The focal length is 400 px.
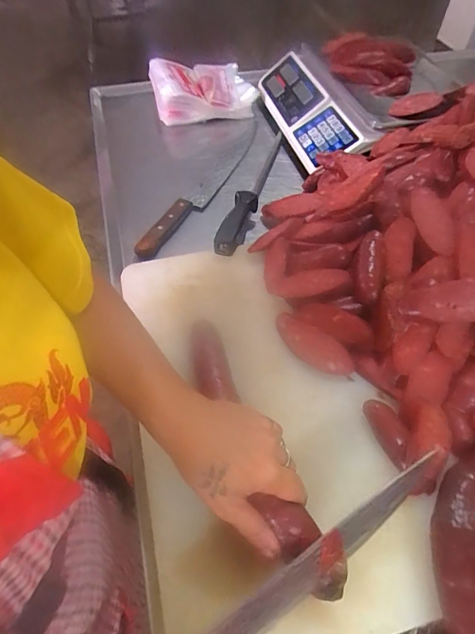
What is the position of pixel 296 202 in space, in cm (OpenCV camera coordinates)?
(8.8, -17.2, 59.3)

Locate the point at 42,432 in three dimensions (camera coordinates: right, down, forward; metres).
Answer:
(-0.107, 0.063, 0.216)

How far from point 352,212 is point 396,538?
359 mm

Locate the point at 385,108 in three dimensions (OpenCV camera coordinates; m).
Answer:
(0.245, -0.344, 0.654)

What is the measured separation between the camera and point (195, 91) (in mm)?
757

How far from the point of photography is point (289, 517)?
30.9 centimetres

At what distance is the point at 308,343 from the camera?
1.458 feet

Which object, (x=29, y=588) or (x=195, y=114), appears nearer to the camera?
(x=29, y=588)

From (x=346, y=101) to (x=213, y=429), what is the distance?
62.0 cm

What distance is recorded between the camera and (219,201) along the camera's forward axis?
0.64 meters

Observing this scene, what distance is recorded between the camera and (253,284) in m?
0.51

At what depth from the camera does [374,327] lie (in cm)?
43.2

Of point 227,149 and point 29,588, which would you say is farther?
point 227,149

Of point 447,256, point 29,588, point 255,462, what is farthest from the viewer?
point 447,256

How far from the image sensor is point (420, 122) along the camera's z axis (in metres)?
0.62

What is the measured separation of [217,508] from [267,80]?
2.573 feet

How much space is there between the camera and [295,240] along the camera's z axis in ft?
1.82

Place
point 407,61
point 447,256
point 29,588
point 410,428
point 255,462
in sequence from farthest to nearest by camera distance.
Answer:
1. point 407,61
2. point 447,256
3. point 410,428
4. point 255,462
5. point 29,588

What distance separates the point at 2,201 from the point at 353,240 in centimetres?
38.5

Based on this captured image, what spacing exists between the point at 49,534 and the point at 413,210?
0.46m

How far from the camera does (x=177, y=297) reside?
0.50 meters

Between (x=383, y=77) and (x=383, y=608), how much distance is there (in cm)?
73.8

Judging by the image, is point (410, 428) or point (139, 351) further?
point (410, 428)
